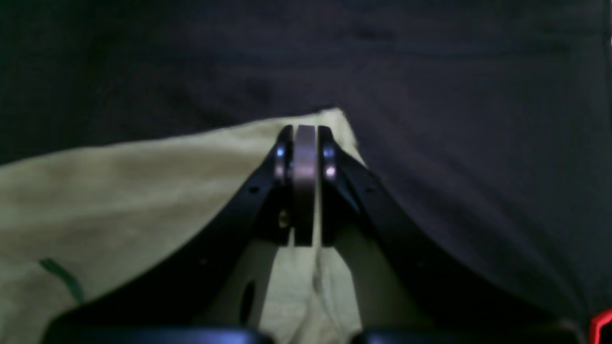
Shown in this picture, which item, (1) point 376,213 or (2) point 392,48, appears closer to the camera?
(1) point 376,213

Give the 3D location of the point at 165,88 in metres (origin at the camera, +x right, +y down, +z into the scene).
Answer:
(-0.082, -0.049, 0.163)

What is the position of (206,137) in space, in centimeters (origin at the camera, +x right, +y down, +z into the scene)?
(-5.9, -2.0, 16.6)

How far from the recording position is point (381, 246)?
0.202ft

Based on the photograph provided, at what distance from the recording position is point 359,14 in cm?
17.6

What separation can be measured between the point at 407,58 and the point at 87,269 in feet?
0.77

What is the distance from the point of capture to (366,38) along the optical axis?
17.8 cm

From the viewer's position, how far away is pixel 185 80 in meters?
0.16

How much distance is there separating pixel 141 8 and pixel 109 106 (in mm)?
59

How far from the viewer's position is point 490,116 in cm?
19.0

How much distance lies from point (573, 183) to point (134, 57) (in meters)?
0.31

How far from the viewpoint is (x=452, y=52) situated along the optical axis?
18.5 cm

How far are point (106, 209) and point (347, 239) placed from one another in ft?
0.49

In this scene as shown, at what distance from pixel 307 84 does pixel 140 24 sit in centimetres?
10.2

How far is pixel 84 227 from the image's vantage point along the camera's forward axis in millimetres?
161

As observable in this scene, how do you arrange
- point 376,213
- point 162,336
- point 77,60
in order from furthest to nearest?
1. point 77,60
2. point 376,213
3. point 162,336

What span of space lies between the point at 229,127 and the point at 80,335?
0.14m

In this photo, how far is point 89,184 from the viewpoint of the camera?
0.16 m

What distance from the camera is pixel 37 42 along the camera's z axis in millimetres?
154

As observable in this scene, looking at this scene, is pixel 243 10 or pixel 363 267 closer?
pixel 363 267

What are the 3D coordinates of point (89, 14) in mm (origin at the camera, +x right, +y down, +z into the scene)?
(-122, -89, 157)

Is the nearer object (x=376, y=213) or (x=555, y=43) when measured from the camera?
(x=376, y=213)

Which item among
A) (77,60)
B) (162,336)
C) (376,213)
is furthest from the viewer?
(77,60)
